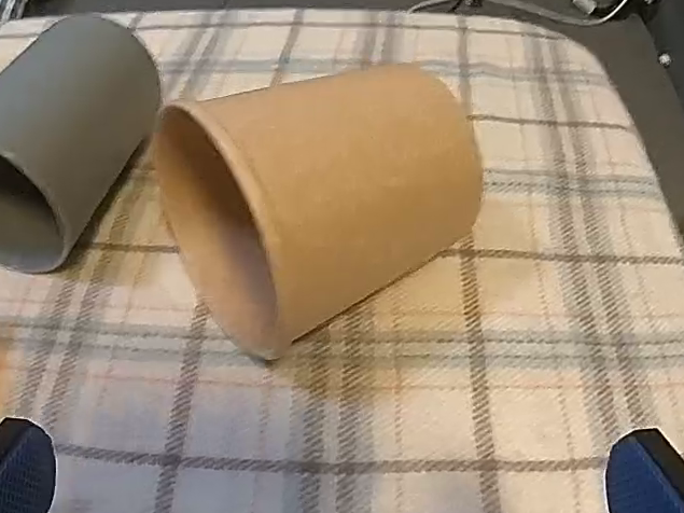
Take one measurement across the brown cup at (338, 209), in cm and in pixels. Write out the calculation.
Actual span: about 11.9 cm
Endpoints: (174, 241), (483, 182)
Apparent span = sqrt((483 - 174)^2 + (241 - 182)^2) = 315 px
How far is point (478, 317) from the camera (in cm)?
24.5
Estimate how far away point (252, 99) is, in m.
0.199
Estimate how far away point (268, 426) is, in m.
0.213
